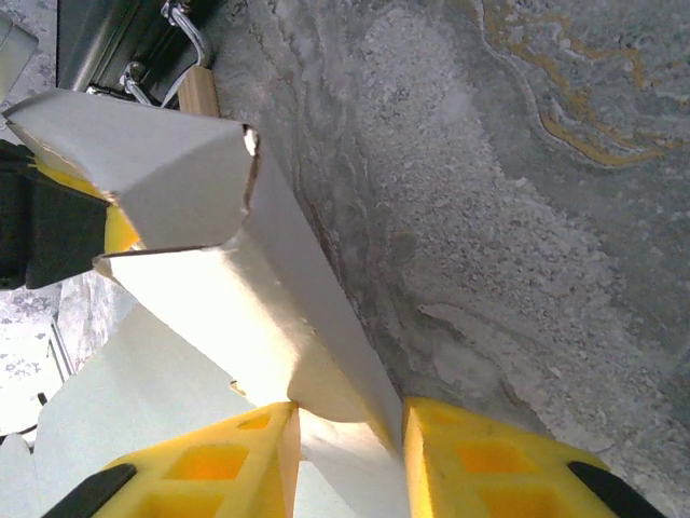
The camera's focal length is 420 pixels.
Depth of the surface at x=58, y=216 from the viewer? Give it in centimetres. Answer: 20.1 centimetres
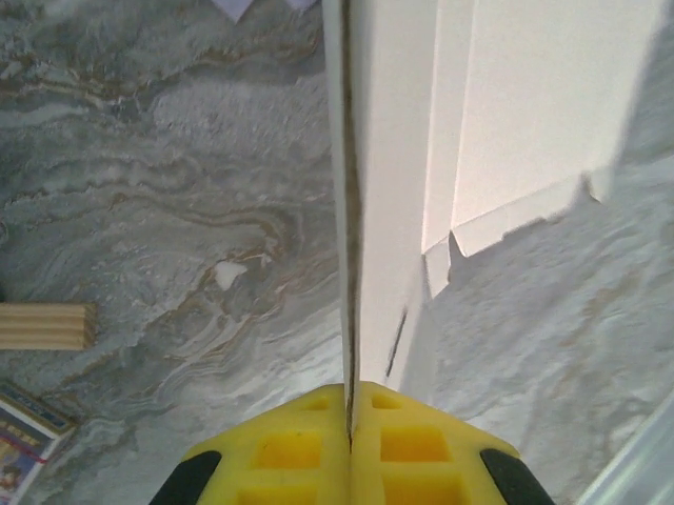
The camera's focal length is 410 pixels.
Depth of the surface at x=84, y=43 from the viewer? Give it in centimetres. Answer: 28.5 centimetres
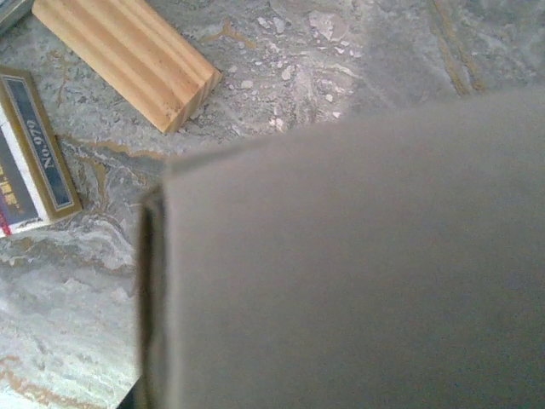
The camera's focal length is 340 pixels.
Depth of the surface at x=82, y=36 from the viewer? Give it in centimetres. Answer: 11.3 centimetres
